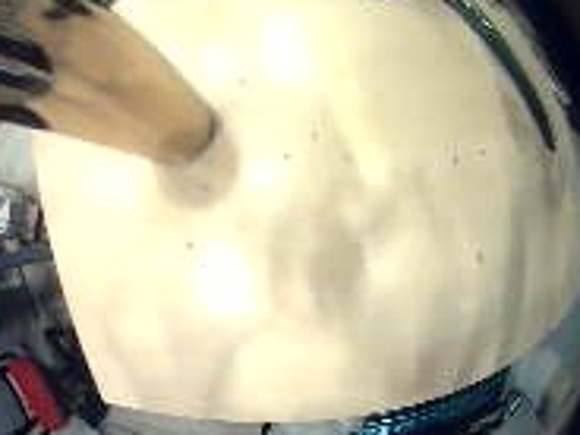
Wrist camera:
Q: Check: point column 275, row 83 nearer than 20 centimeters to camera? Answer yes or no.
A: No.
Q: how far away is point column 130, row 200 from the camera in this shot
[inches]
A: 11.1
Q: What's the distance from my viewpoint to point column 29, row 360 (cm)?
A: 51.4
